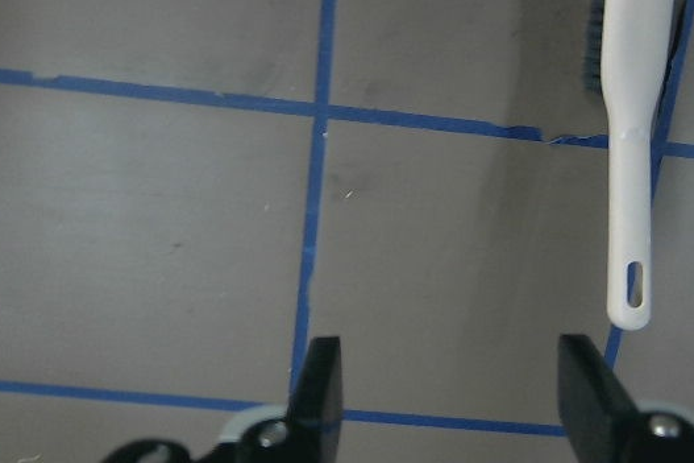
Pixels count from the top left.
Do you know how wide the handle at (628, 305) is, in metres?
0.024 metres.
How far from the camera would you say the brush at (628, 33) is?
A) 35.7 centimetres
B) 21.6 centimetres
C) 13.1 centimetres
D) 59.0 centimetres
A
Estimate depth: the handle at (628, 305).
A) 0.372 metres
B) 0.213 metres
A
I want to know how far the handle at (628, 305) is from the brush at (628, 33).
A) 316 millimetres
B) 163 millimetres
B
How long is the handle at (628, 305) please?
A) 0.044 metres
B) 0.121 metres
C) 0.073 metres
B
